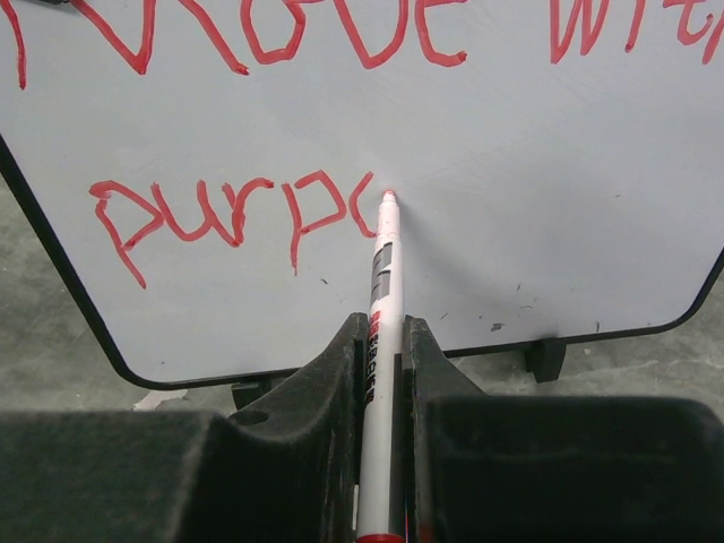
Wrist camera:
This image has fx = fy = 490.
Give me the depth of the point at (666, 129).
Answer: about 7.1 inches
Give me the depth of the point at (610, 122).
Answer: about 7.0 inches
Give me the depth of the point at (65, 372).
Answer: about 10.6 inches
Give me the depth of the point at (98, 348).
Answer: about 10.8 inches
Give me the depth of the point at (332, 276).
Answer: about 8.5 inches
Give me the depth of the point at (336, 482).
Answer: about 3.1 inches
